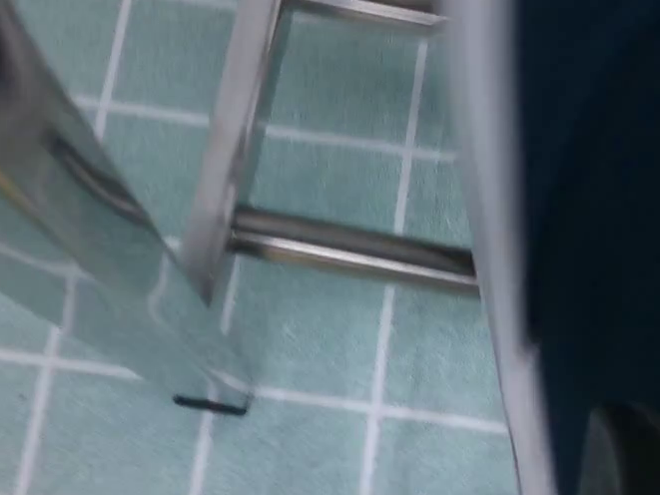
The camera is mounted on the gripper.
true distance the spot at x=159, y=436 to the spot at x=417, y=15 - 13.7 cm.
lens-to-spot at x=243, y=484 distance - 25.6 cm.
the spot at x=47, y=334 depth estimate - 26.7 cm.
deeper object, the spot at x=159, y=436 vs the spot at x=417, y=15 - The spot at x=159, y=436.
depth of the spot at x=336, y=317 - 26.8 cm.
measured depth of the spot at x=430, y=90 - 28.6 cm.
